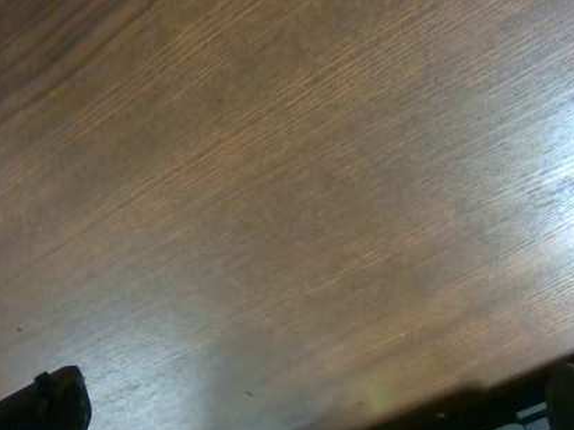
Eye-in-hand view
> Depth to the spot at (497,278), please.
0.271 m
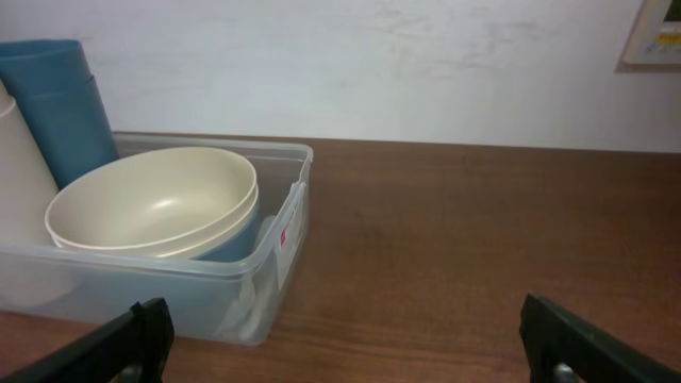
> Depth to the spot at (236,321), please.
0.255 m
